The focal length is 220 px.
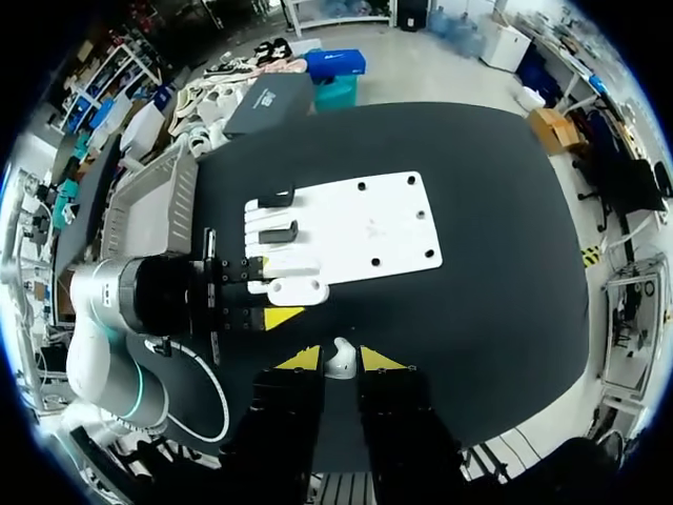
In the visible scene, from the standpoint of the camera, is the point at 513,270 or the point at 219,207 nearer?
the point at 513,270

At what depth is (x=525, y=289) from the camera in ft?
0.937

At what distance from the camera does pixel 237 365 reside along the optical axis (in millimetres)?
322

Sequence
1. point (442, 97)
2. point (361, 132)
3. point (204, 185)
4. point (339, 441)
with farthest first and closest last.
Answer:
point (442, 97) → point (204, 185) → point (361, 132) → point (339, 441)

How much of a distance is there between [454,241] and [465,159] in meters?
0.167

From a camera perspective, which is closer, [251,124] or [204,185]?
[204,185]

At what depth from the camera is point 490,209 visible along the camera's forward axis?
0.311 metres

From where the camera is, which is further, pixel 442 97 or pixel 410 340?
pixel 442 97

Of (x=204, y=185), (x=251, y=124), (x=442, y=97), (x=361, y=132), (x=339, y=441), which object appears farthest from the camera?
(x=442, y=97)

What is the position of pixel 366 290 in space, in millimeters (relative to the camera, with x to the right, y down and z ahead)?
(36, 38, 317)

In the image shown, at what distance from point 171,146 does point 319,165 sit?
31.47 inches

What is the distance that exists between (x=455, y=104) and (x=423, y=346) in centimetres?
49.9

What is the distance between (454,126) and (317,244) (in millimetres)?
363

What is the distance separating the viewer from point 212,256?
0.192 meters

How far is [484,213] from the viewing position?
0.312 meters

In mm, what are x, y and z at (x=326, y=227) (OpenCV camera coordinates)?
(-22, -55, 329)

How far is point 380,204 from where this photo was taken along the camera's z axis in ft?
1.068

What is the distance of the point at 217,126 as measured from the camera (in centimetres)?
65.4

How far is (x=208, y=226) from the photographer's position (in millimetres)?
367

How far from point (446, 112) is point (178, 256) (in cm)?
62.9

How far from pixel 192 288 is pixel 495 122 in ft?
2.042

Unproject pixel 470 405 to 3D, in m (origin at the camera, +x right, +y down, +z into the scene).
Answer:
(0.218, 0.238, 0.271)

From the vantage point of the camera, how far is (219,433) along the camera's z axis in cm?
30.5
